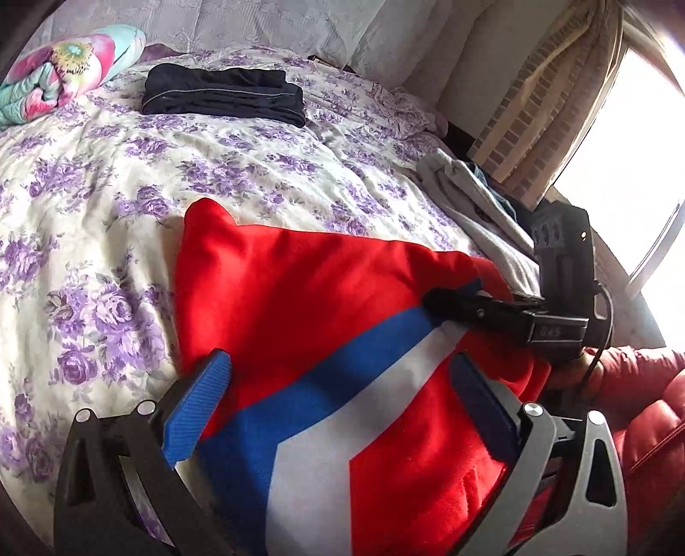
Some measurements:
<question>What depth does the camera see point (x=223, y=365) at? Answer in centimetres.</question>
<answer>9.5</answer>
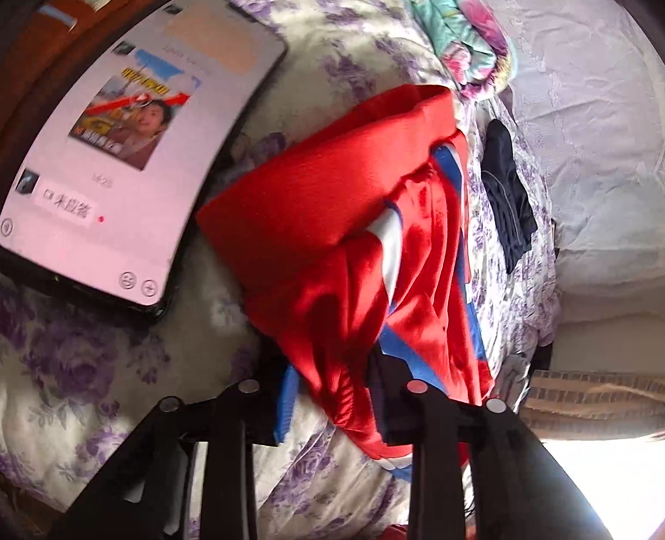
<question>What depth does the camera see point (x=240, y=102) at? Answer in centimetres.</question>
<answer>8.7</answer>
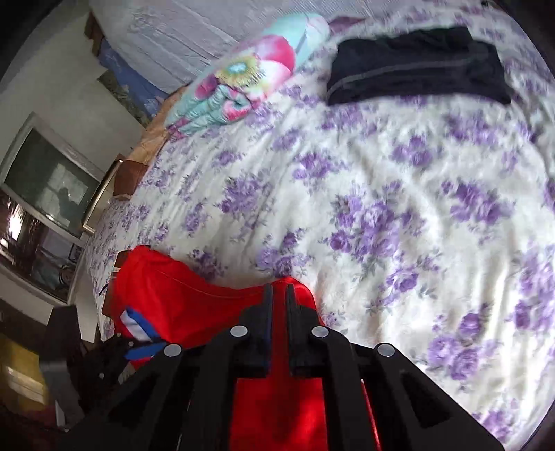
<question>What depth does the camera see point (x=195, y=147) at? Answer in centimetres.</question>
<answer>41.0</answer>
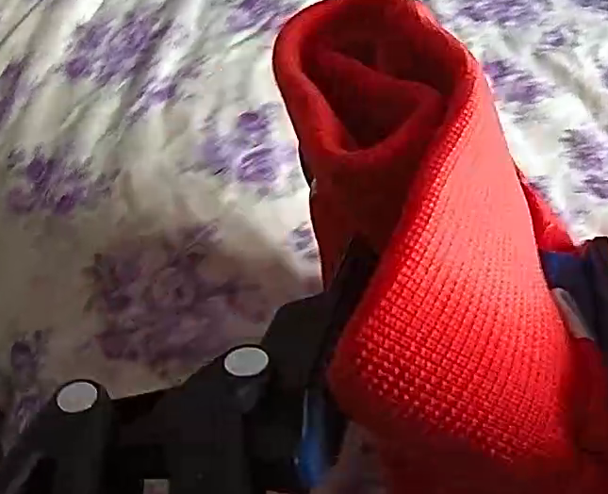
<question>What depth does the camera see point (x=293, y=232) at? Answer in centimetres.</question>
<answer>26.2</answer>
